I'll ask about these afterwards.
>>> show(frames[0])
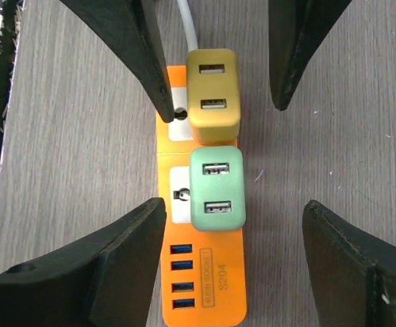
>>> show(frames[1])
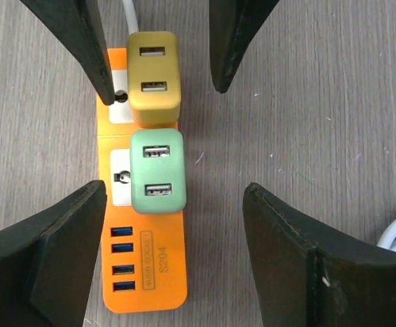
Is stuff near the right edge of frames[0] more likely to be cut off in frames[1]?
no

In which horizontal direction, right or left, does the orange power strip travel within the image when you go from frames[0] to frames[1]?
left

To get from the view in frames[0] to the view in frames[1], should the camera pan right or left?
right

